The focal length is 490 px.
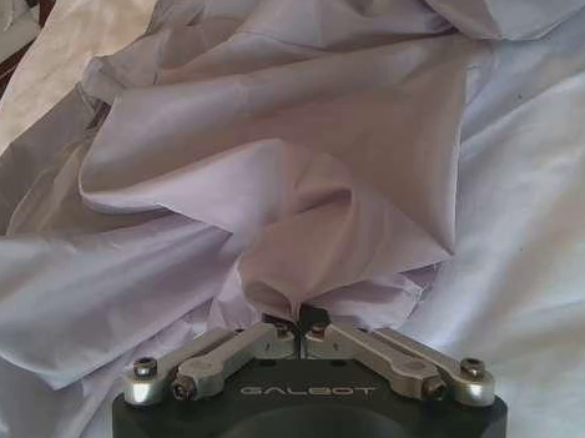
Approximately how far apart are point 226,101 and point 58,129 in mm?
303

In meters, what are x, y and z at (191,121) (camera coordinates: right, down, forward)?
(-0.065, -0.062, 0.308)

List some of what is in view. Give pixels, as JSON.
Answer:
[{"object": "clothes", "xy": [273, 151]}]

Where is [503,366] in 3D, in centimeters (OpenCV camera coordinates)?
(9.0, 6.3, 21.5)

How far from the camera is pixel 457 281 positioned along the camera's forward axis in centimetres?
24.7

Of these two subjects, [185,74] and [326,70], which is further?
[185,74]

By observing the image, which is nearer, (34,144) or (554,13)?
(554,13)

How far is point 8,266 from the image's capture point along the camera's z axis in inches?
10.71

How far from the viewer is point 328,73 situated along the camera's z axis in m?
0.317

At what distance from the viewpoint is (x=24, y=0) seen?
267.7cm

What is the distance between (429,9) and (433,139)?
101 millimetres

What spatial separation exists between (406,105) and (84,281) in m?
0.217

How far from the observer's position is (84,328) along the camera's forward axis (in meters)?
0.287

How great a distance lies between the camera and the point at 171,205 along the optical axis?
0.283m

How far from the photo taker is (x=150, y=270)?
29.3 centimetres

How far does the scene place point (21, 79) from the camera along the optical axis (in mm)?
860

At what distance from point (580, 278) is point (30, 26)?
3246 millimetres

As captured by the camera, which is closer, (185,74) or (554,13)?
(554,13)
